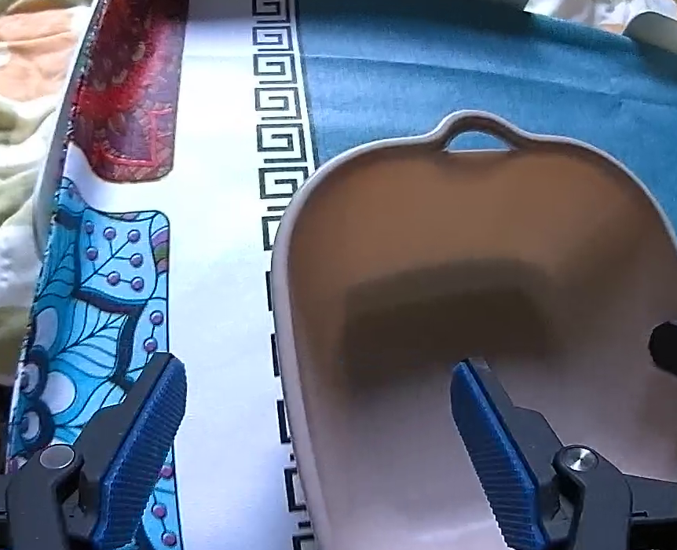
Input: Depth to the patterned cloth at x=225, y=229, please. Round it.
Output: 8 inches
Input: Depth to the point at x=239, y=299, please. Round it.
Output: 7 inches
